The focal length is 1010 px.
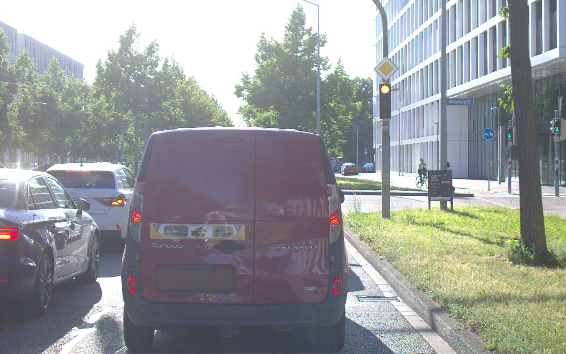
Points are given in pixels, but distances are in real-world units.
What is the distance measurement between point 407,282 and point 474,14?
208 feet

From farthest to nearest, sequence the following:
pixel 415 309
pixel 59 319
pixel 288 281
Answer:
pixel 415 309 > pixel 59 319 > pixel 288 281

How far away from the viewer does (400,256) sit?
14664 millimetres

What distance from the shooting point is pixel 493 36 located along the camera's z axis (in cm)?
6755

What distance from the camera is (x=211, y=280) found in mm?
7545

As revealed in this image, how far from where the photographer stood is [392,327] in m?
9.64

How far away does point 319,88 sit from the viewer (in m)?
66.1

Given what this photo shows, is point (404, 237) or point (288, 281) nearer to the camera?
point (288, 281)

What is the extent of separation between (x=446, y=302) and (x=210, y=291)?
343 centimetres

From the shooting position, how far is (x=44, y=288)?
372 inches

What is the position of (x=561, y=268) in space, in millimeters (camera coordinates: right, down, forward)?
(3696, 1248, 13297)

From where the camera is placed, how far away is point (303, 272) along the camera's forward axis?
24.6ft

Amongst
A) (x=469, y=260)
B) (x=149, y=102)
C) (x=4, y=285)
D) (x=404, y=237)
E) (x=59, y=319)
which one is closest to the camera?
(x=4, y=285)

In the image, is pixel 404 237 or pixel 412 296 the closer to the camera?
pixel 412 296

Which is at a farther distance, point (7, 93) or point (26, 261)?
point (7, 93)

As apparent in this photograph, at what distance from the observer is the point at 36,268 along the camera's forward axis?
30.4 feet

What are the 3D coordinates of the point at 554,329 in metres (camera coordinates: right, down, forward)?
(2.25, 1.27, 8.29)

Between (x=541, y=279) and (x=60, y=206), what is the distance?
5.62 metres

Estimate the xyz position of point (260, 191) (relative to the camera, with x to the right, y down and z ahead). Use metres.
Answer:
(-0.15, 0.13, 7.50)

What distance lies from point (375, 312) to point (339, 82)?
56374mm

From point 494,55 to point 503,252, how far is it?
54.2m

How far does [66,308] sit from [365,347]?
3.39m

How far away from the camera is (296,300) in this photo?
7.49 metres
